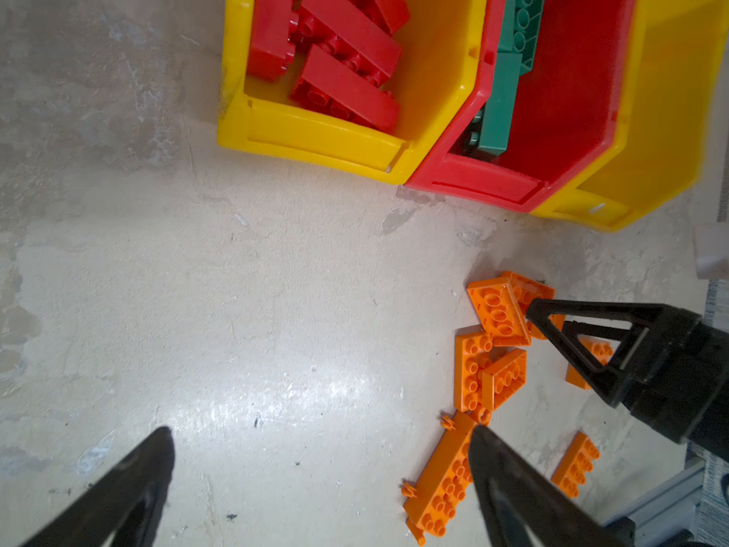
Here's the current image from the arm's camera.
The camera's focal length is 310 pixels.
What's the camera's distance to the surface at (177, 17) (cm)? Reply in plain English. Looks like 15.7 cm.
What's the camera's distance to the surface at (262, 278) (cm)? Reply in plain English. Looks like 20.0 cm.
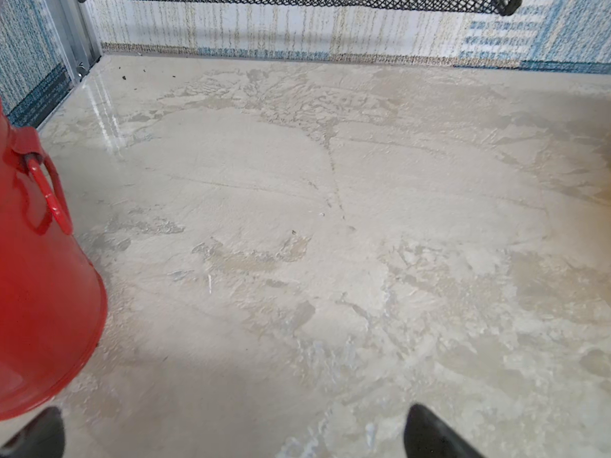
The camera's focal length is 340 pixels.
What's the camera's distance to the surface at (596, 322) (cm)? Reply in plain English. Looks like 21.7 cm.
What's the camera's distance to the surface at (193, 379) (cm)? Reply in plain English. Looks like 16.4 cm.
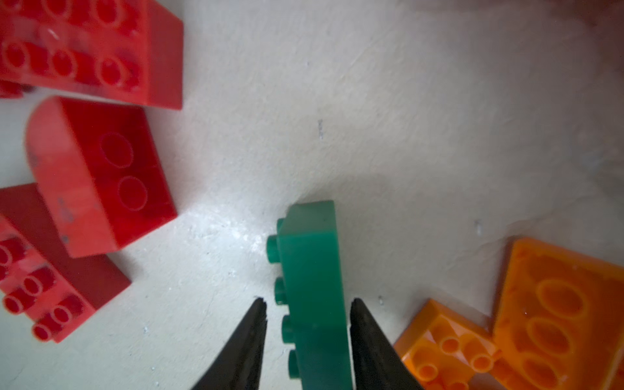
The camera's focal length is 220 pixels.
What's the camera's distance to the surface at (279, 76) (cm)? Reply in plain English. Looks like 8.7 cm.
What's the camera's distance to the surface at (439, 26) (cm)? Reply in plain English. Looks like 7.9 cm.
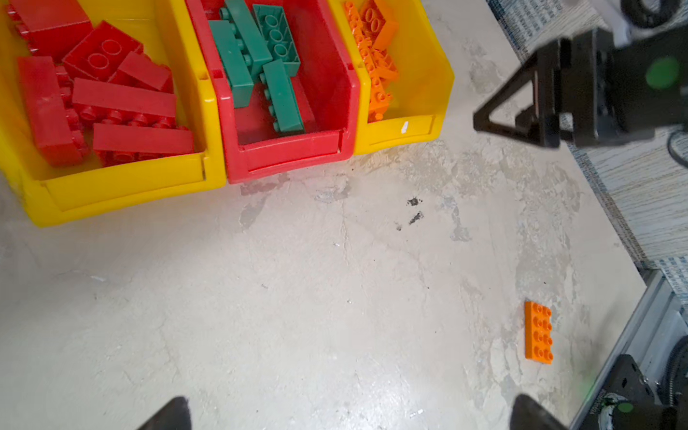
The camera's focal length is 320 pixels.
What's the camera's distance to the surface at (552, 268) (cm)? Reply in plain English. Looks like 44.1 cm.
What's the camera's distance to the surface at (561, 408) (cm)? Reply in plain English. Looks like 37.7 cm.
